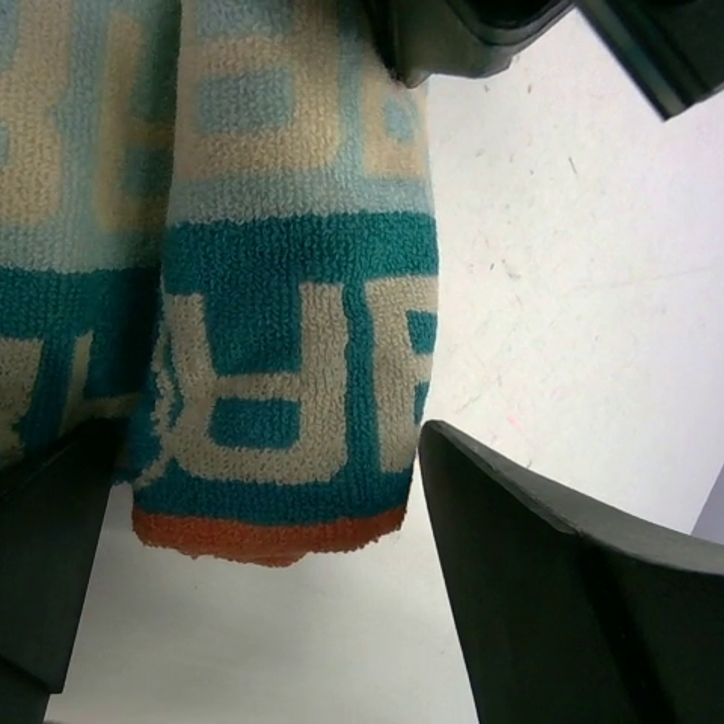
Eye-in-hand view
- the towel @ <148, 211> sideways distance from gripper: 2.6 centimeters to the left
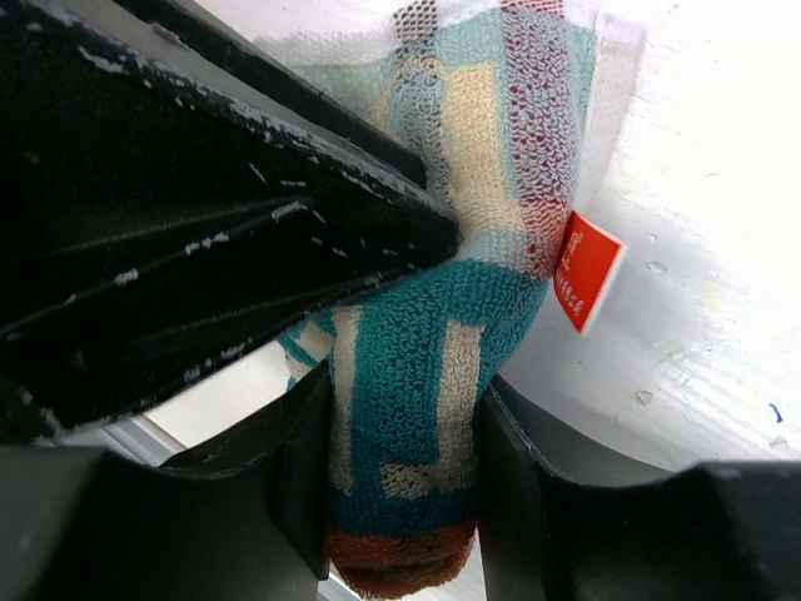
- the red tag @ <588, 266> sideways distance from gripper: 3.6 centimeters to the right
